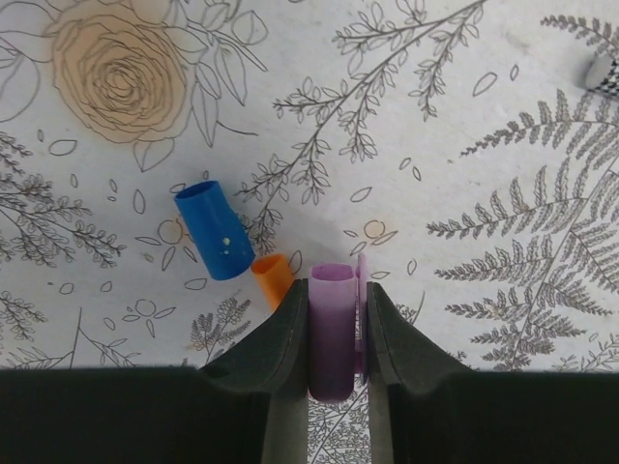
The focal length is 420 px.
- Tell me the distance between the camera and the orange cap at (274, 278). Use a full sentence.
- The orange cap at (274, 278) has a depth from the camera of 0.146 metres.
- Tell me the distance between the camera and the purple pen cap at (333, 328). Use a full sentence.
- The purple pen cap at (333, 328) has a depth from the camera of 0.117 metres.
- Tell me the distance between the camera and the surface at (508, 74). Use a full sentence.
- The surface at (508, 74) has a depth from the camera of 0.120 metres.
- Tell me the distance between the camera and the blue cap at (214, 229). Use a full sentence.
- The blue cap at (214, 229) has a depth from the camera of 0.136 metres.
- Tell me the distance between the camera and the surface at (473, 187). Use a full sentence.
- The surface at (473, 187) has a depth from the camera of 0.137 metres.
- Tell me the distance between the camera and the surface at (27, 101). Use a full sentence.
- The surface at (27, 101) has a depth from the camera of 0.134 metres.
